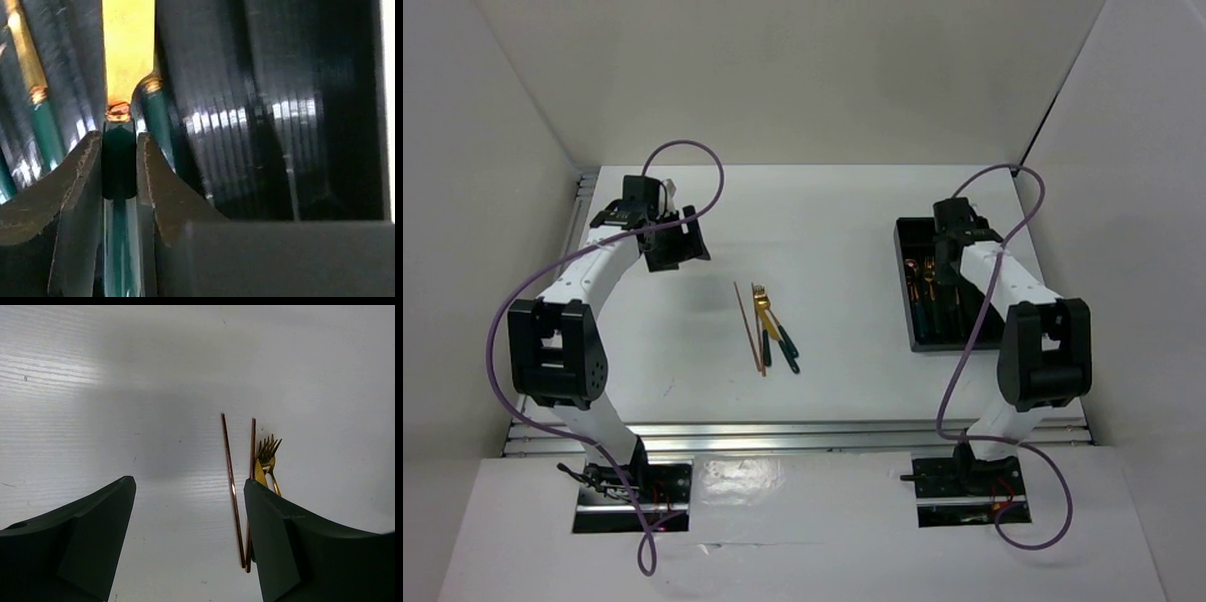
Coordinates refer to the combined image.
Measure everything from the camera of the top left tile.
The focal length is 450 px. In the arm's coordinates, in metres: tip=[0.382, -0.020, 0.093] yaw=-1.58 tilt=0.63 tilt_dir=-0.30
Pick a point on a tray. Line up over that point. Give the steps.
Tray: pixel (296, 42)
Spot straight below the gripper: (120, 141)
Offset right in the picture ≈ 0.107 m
Offset up in the picture ≈ 0.017 m
Picture right, in the arm's axes = (cos(yaw), sin(yaw)) = (cos(-1.58), sin(-1.58)) = (-0.009, -1.000)
Picture up, in the arm's axes = (-sin(yaw), cos(yaw)) = (1.000, -0.009)
Move = offset right × picture right + offset up × picture up = 0.107 × (-0.009, -1.000) + 0.017 × (1.000, -0.009) = (0.016, -0.107) m
Goal = tip + move = (0.382, -0.020) + (0.016, -0.107) = (0.398, -0.127) m
Length of the move = √(0.016² + (-0.107)²) = 0.108 m
Lined up before the move (within 0.02 m)? 0.108 ≥ 0.02, so no
